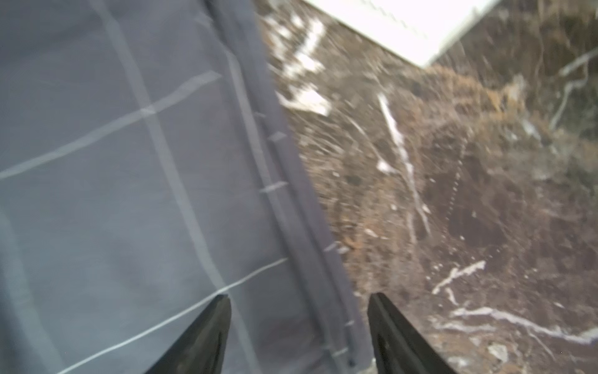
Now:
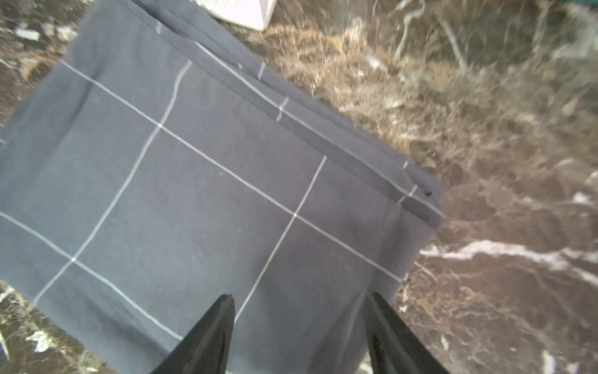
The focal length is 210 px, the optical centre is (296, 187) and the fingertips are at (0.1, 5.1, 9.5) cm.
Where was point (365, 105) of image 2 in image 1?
[513, 172]
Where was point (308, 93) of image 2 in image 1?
[459, 148]
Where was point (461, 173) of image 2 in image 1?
[594, 258]
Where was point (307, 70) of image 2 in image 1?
[460, 122]
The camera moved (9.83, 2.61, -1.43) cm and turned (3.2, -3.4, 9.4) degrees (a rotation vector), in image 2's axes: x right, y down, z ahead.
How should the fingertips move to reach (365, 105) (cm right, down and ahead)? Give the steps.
Match in image 1: (513, 172)
Lens distortion: small
Corrected for the turn = (513, 172) rotated by (-3.2, 3.4, -9.4) degrees = (534, 145)
Parallax in x = 534 - 365 = 169 px
Pixels from centre = 534 - 296 = 238 px
Depth = (focal length × move right - pixels from centre × move ahead) / parallax = (210 × 9.83 - 238 × (-1.43)) / 169 = (2064.3 - (-340.34)) / 169 = 2404.64 / 169 = 14.2 cm
Right of the camera ≈ 4.7 cm
Down from the camera ≈ -5.2 cm
From the fingertips = (right, down, depth) - fingertips = (4.7, -5.2, 14.2) - (0.1, 5.1, 9.5) = (4.6, -10.3, 4.7) cm
Would closing now pinch that exact spot? no
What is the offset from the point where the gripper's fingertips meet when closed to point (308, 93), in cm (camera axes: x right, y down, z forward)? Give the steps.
Match in image 1: (459, 148)
Lens distortion: small
Corrected for the turn = (459, 148) rotated by (-3.2, 3.4, -9.4) degrees = (470, 130)
Parallax in x = 470 - 308 = 162 px
Pixels from centre = 470 - 296 = 174 px
Depth = (focal length × move right - pixels from centre × move ahead) / parallax = (210 × 9.83 - 174 × (-1.43)) / 162 = (2064.3 - (-248.82)) / 162 = 2313.12 / 162 = 14.3 cm
Right of the camera ≈ 0.8 cm
Down from the camera ≈ -6.0 cm
From the fingertips = (right, down, depth) - fingertips = (0.8, -6.0, 14.3) - (0.1, 5.1, 9.5) = (0.7, -11.1, 4.8) cm
Would closing now pinch that exact spot? no
